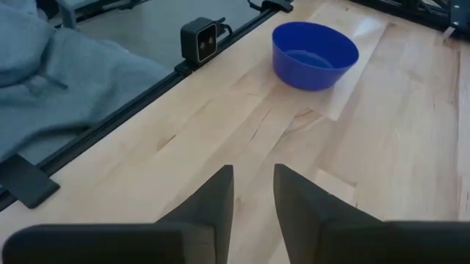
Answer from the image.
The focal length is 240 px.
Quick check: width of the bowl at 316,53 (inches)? 4.5 in
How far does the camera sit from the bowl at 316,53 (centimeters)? 37.5 cm
